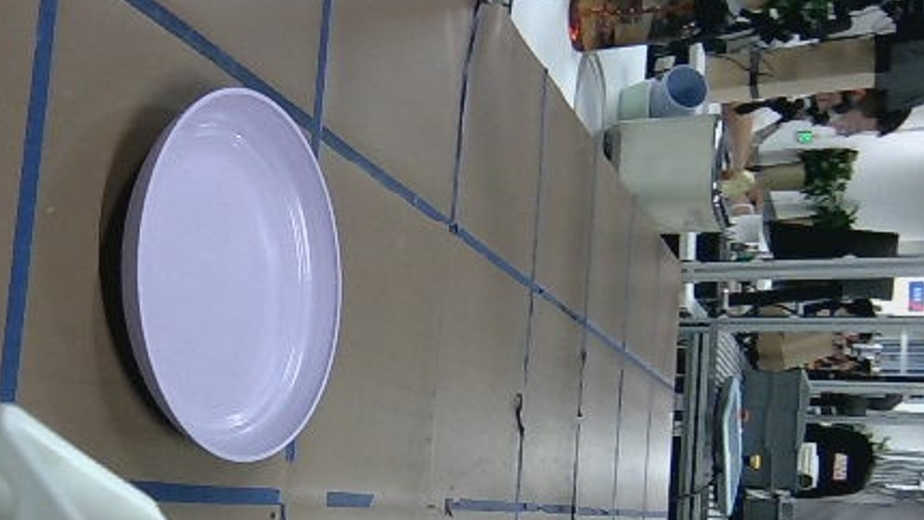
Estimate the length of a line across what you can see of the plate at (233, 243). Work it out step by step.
True span ≈ 19.2 cm
Edges: (232, 89), (232, 458)
Span in the image = 458 - 89 = 369 px
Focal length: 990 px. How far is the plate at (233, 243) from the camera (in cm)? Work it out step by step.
Distance from the camera = focal length × true span / span in the image = 990 × 19.2 / 369 = 51.5 cm
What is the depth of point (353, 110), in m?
0.68
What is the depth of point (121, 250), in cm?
47.8
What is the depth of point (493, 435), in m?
0.98
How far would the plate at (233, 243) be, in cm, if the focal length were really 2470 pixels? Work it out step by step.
Distance from the camera = focal length × true span / span in the image = 2470 × 19.2 / 369 = 128.5 cm
